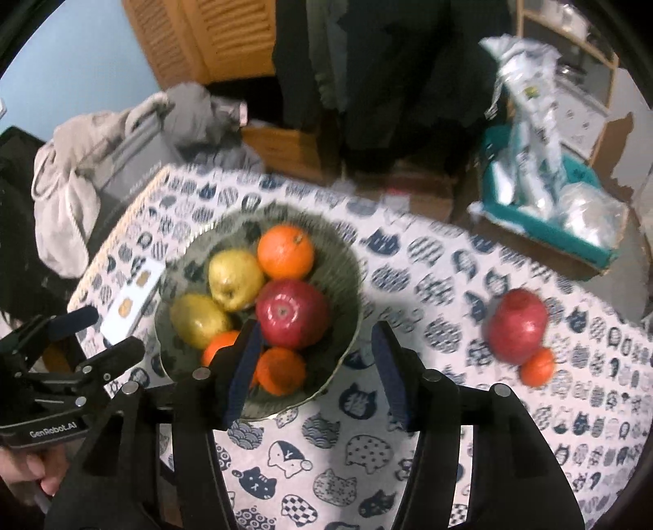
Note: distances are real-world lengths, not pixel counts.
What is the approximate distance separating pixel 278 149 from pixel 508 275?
0.79 metres

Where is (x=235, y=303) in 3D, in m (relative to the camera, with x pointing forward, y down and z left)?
(0.245, 0.041, 0.081)

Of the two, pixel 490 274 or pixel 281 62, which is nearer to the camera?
pixel 490 274

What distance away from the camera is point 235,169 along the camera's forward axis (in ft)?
2.62

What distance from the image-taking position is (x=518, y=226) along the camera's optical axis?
12.68 inches

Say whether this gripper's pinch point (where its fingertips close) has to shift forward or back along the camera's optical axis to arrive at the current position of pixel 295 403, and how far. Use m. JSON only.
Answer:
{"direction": "forward", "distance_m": 0.057}

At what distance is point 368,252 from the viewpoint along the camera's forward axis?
0.29 metres

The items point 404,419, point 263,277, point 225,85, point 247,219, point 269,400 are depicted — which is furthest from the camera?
point 225,85

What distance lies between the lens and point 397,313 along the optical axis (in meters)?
0.24

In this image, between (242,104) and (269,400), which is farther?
(242,104)

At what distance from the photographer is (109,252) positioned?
37.7cm

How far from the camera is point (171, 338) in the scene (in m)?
0.26

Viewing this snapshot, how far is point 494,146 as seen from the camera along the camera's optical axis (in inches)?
15.43

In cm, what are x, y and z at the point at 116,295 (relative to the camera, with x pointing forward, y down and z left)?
(34.0, 5.6, 35.3)

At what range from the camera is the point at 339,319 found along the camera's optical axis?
0.25 meters

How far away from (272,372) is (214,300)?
4.12 inches

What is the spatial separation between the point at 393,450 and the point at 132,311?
1.276ft

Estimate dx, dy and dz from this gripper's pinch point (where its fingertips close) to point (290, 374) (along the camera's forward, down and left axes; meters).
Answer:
(0.072, 0.059, 0.022)

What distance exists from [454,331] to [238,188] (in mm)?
362

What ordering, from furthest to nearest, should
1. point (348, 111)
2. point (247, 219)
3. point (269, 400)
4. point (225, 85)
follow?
point (225, 85) > point (348, 111) > point (247, 219) > point (269, 400)

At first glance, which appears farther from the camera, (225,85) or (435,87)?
(225,85)

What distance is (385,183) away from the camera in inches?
26.99

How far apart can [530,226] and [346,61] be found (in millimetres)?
434

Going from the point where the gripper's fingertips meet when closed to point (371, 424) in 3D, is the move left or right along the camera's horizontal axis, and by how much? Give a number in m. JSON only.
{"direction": "right", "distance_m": 0.049}

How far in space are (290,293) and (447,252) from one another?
0.580 ft

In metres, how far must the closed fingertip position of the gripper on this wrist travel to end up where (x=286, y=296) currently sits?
0.10

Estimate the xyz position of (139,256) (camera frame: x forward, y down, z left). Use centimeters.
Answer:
(37.2, -1.3, 31.6)
